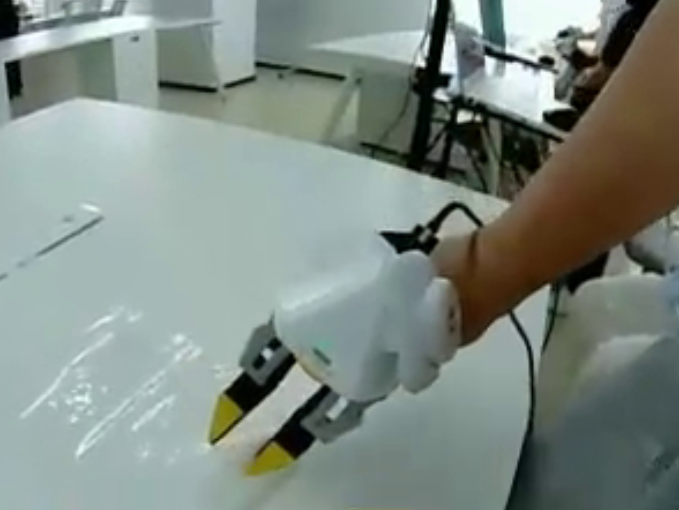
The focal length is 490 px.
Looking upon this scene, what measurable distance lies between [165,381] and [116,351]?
0.063 metres

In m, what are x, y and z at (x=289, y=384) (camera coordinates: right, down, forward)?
(-0.042, 0.113, 0.414)

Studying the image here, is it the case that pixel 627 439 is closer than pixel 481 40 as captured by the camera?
Yes

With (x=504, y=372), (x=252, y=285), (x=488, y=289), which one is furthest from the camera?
(x=252, y=285)

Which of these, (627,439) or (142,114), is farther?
(142,114)

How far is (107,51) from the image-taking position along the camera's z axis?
260.4cm

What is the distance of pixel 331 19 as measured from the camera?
13.006 ft

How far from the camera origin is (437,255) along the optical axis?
0.968ft

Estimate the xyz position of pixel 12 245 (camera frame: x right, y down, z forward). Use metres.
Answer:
(-0.420, -0.019, 0.530)

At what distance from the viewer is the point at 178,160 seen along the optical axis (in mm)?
804

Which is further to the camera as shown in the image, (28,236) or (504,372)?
(28,236)

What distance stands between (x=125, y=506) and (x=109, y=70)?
9.891 ft

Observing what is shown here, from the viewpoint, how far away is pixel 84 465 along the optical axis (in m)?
0.304

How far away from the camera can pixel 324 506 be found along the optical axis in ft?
1.040

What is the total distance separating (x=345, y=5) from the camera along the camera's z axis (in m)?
3.863

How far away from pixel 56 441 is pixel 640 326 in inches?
42.19

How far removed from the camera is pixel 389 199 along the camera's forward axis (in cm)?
76.0

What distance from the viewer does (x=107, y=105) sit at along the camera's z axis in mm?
1076

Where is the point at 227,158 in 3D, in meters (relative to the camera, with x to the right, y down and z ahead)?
(-0.193, -0.173, 0.832)

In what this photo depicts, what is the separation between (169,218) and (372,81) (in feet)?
7.277

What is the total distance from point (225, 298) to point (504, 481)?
0.329 meters

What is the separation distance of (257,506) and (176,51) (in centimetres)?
401.3

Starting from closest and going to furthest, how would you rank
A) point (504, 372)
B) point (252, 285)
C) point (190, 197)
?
point (504, 372) → point (252, 285) → point (190, 197)
